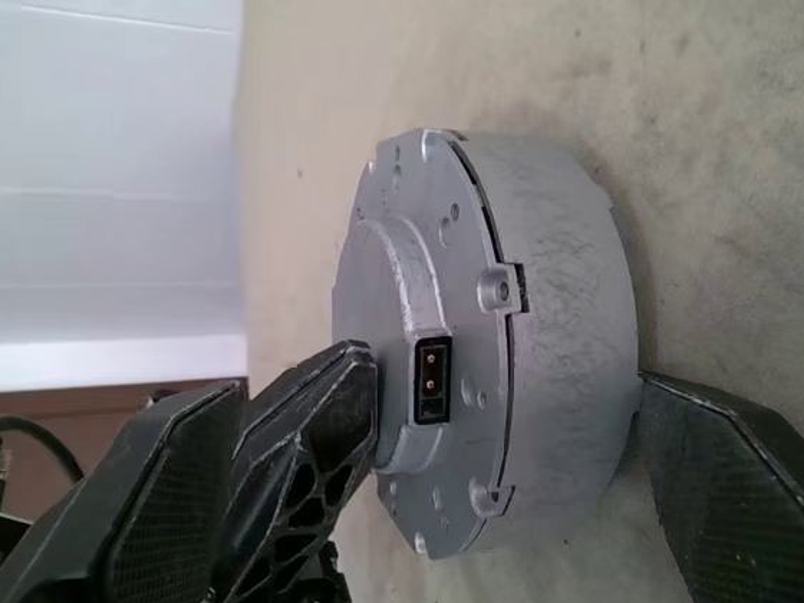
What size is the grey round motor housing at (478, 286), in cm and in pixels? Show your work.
Physical size: about 7.5 cm
Endpoints: (451, 132), (522, 537)
Apparent size = sqrt((522 - 451)^2 + (537 - 132)^2) = 411 px
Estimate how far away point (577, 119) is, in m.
0.109
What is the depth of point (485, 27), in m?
0.139
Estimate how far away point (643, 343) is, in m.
0.097
